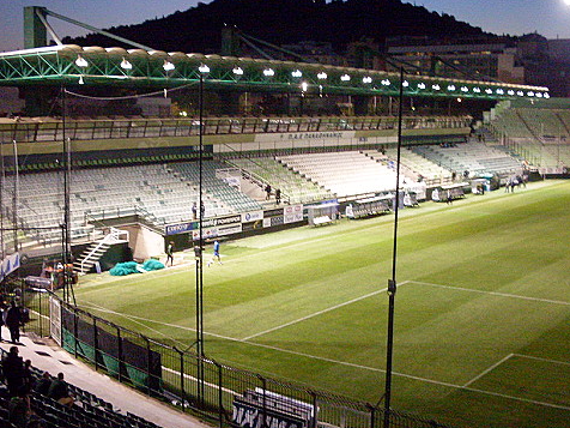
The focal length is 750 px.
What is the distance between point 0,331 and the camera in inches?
819

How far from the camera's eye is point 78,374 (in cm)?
1899

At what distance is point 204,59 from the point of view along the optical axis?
155 ft

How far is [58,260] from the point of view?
33668 mm

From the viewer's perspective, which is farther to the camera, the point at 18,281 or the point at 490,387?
the point at 18,281

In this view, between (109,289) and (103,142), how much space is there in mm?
15590

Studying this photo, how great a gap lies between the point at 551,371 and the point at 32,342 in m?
14.7

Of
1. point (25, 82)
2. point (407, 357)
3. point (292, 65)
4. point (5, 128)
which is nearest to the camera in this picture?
point (407, 357)

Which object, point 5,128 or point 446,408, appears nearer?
point 446,408

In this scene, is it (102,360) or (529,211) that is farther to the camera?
(529,211)

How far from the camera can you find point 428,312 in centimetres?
2698

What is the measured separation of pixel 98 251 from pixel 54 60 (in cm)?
1108

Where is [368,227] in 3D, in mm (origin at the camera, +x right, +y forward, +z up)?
(5379, 48707, -851)

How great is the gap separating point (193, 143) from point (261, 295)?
23084mm

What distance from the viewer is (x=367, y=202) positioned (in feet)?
176

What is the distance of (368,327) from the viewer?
988 inches

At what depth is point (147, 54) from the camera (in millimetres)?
42525

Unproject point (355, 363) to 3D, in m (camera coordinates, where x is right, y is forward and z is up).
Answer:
(1.98, 21.31, -4.24)

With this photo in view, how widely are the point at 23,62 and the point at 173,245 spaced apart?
1337 centimetres

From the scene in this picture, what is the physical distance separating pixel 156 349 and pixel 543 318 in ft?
43.5

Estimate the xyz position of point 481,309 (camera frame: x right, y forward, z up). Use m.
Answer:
(7.10, 27.20, -3.45)

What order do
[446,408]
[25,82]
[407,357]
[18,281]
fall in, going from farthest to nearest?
[25,82], [18,281], [407,357], [446,408]

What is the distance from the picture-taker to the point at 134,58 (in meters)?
42.7
